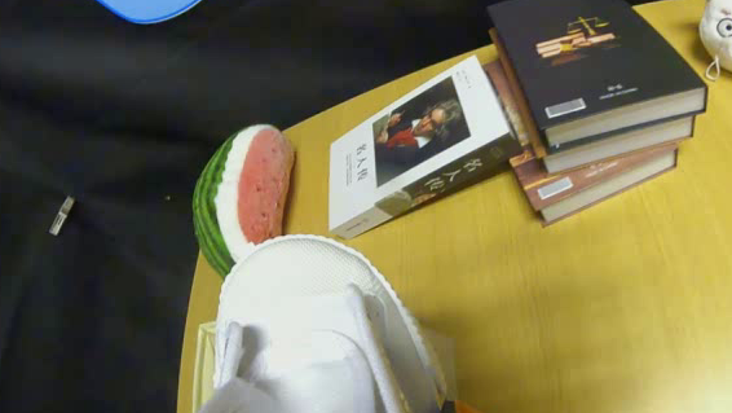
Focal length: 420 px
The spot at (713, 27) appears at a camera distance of thirteen inches.
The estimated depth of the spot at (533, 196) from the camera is fifteen inches.
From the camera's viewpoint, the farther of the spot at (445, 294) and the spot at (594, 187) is the spot at (445, 294).
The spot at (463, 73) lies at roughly twenty inches from the camera.
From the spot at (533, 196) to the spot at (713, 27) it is fourteen inches.
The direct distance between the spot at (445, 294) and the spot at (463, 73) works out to twelve inches.
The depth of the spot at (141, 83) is twenty-nine inches.
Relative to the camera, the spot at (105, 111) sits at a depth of thirty inches.
